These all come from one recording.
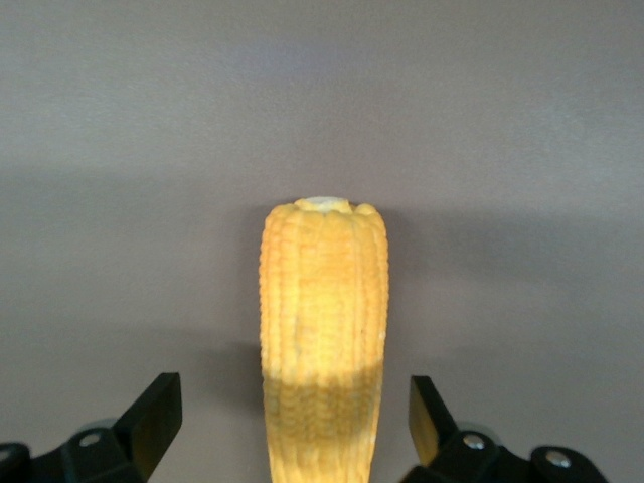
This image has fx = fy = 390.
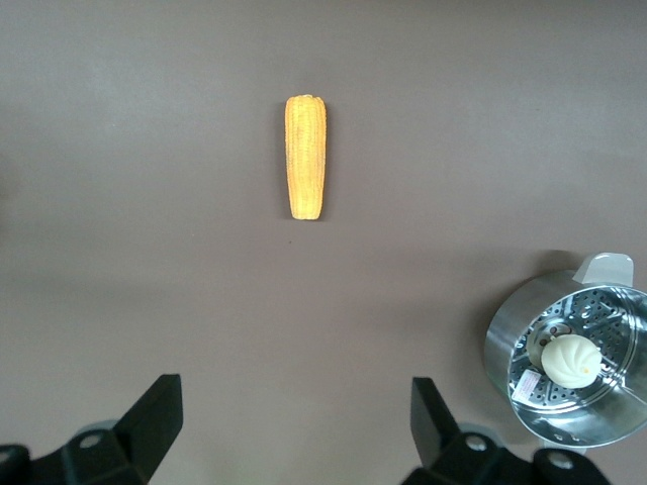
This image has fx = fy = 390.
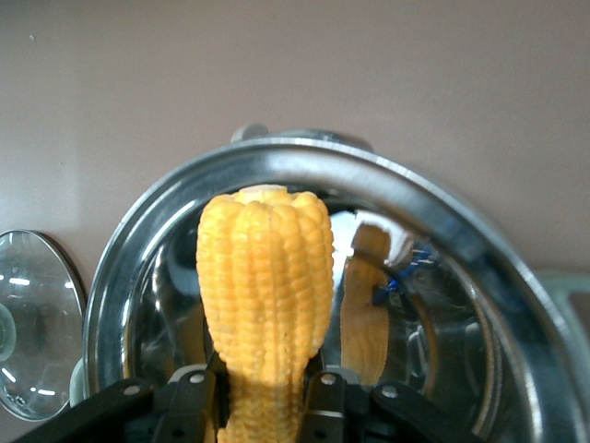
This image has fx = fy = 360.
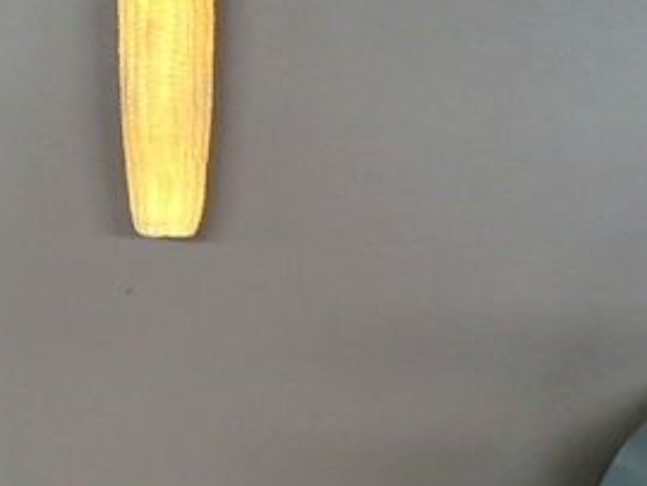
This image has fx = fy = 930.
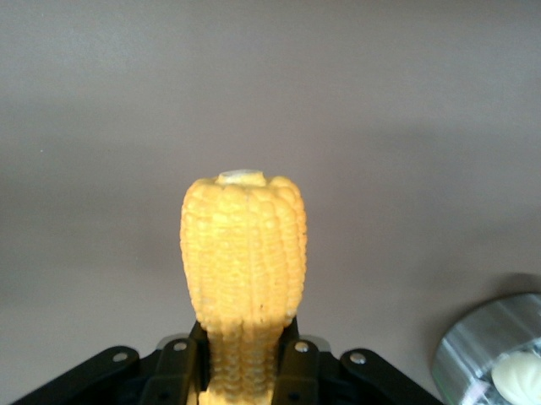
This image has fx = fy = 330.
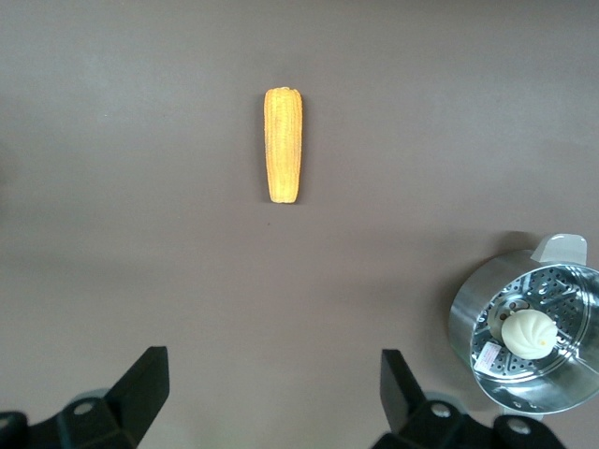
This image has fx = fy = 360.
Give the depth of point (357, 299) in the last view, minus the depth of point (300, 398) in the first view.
43.5 cm.

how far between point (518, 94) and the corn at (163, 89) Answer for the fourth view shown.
20.9 cm.

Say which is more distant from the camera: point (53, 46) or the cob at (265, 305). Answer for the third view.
Point (53, 46).

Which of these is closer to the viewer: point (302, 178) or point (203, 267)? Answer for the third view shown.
Point (203, 267).

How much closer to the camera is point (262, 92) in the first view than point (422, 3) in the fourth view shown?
37.5 cm.

